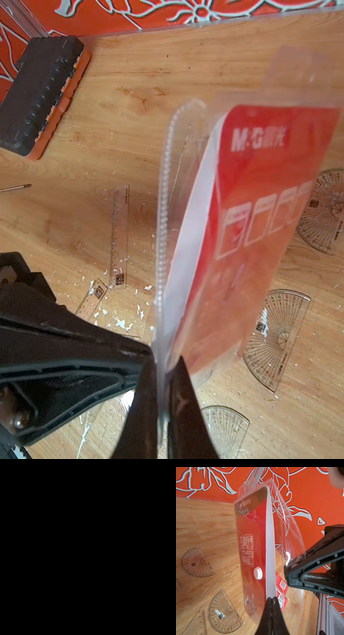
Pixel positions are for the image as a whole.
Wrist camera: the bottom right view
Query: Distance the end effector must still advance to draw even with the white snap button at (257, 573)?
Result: about 2.0 centimetres
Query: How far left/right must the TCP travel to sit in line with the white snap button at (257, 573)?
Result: left 1.6 centimetres
